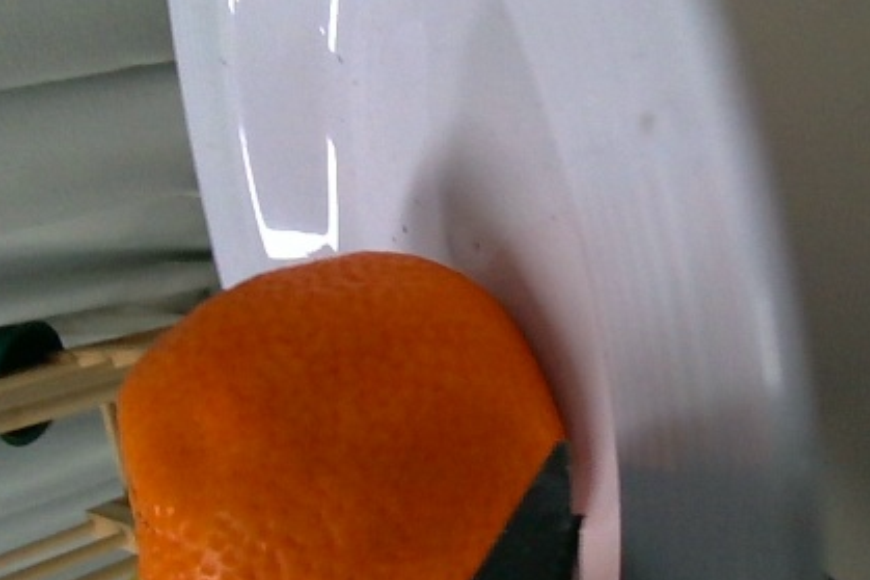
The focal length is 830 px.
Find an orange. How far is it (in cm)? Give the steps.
Location: (341, 429)
Edge pixels: (135, 519), (556, 413)
Size in the image = sqrt((556 - 135)**2 + (519 - 413)**2) = 434 px
True size ~ 6.3 cm
Depth = focal length * true size / size in the image = 830 * 6.3 / 434 = 12.0 cm
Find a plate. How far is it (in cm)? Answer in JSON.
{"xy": [451, 44], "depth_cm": 13.1}
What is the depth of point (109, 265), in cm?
41.8
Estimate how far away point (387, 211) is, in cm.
17.1
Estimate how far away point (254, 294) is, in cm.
13.0
